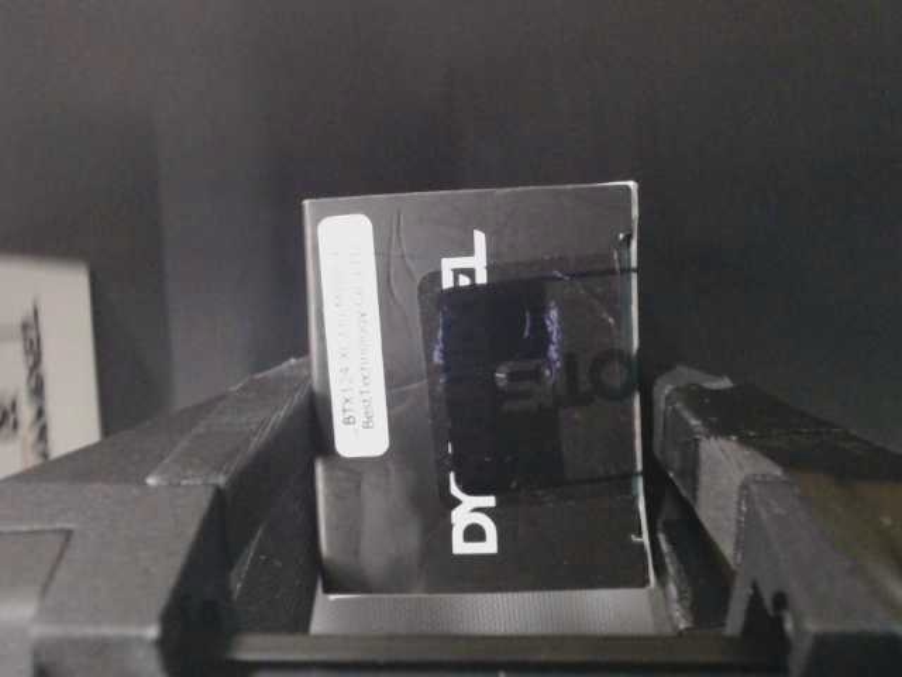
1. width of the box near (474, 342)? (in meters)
Roughly 0.045 m
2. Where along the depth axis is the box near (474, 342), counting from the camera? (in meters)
Roughly 0.128 m
